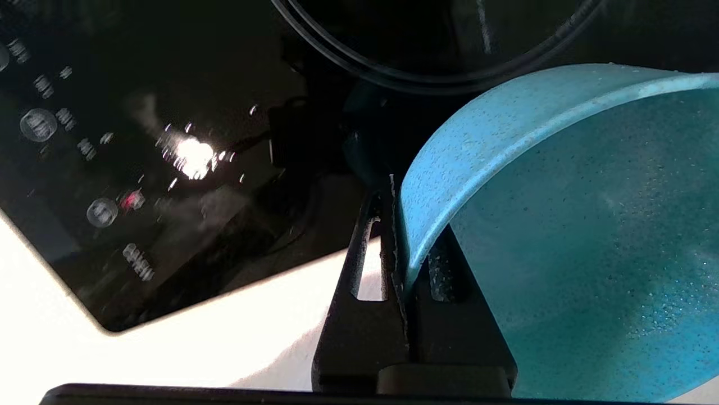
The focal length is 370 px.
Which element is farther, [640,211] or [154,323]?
[154,323]

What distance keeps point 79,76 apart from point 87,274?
0.353 ft

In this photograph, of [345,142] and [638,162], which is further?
[345,142]

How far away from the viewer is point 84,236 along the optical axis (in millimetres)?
197

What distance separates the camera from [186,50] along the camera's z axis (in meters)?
0.173

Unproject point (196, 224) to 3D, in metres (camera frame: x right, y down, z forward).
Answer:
(-0.090, 0.010, 0.204)

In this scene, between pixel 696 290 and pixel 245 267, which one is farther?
pixel 245 267

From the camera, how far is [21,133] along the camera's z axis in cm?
17.5

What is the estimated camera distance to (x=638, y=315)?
0.166 m

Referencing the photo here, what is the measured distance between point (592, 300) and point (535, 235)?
0.144 feet

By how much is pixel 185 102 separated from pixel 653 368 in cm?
24.9

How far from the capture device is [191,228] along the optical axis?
8.05 inches

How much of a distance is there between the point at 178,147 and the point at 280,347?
14.2 centimetres

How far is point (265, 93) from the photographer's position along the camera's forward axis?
0.186 metres

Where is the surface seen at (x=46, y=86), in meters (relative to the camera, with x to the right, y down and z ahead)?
(-0.145, -0.055, 0.169)

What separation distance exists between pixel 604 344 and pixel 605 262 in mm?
38

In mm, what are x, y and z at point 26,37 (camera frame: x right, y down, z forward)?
(-147, -74, 162)

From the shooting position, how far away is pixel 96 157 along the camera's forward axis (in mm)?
184

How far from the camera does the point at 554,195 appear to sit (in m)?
0.162

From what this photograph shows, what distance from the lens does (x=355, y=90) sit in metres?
0.194

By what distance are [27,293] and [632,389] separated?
311 mm
